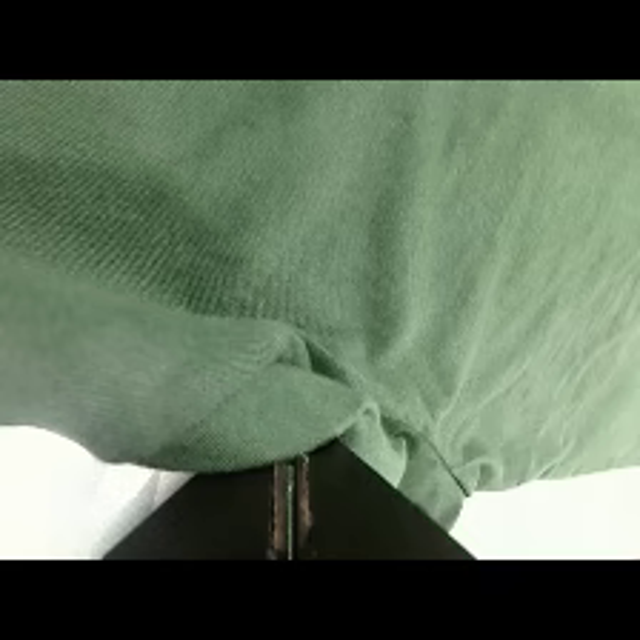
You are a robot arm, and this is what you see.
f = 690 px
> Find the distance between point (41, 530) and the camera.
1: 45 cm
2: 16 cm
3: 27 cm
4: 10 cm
2
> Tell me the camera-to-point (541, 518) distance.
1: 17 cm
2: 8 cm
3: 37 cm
3
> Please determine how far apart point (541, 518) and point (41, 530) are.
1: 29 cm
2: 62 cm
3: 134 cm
1
